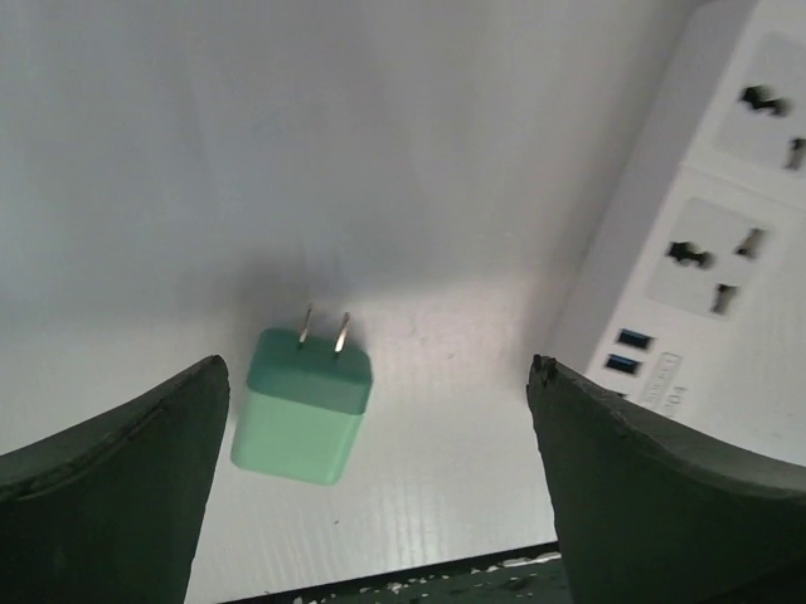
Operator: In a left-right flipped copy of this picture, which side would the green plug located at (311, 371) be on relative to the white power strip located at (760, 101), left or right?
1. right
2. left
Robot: 1.
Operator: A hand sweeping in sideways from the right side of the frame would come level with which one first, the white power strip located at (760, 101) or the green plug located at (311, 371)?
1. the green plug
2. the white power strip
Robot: 2.
